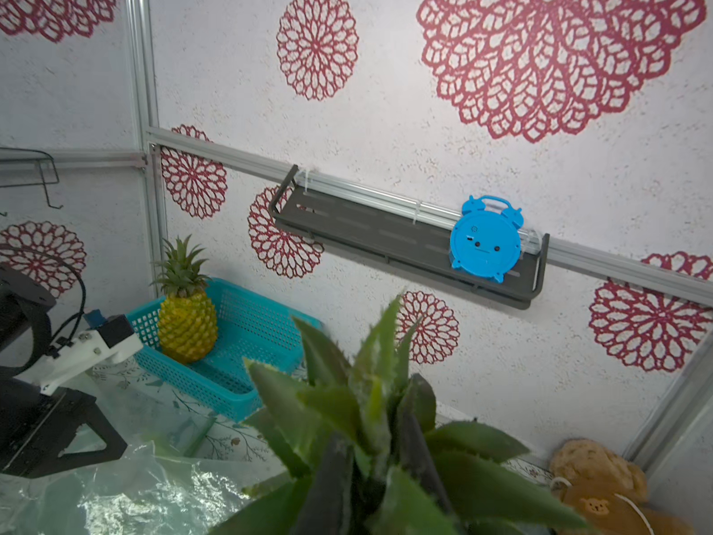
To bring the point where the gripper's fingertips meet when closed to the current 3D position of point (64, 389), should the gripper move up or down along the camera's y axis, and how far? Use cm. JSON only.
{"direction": "down", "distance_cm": 6.3}

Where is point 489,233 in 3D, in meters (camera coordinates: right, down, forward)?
(0.213, -0.051, 0.462)

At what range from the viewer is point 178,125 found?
738 millimetres

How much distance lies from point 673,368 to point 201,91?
1071 mm

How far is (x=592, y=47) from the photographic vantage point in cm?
40.8

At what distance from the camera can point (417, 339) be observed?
0.682m

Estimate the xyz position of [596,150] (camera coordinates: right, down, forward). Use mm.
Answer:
(378, -172, 441)

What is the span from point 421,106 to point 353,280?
364 millimetres

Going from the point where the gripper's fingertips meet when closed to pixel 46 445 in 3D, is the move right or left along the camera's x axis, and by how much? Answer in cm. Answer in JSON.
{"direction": "left", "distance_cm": 28.8}

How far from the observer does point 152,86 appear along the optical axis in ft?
2.374

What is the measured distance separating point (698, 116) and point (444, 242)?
387 mm

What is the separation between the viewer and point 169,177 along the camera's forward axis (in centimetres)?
80.4

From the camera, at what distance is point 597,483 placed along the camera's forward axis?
480 millimetres

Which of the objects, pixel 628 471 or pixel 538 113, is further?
pixel 628 471

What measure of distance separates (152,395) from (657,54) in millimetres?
1001

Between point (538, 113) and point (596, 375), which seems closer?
point (538, 113)

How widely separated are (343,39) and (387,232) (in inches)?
13.13

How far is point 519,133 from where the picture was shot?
18.71 inches

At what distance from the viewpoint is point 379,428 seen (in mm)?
83

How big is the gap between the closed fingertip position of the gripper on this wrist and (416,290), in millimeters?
563

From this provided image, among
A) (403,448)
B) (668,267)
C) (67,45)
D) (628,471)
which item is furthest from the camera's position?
(67,45)

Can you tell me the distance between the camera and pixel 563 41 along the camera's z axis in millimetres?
419

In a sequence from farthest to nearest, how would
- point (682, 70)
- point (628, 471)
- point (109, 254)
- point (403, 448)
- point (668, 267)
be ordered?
point (109, 254), point (628, 471), point (668, 267), point (682, 70), point (403, 448)

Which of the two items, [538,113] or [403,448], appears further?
[538,113]

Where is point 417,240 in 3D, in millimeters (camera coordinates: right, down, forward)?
(114, -47, 541)

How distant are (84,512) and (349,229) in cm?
54.6

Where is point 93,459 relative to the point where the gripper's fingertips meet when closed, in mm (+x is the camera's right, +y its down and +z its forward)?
(-274, 133, 231)
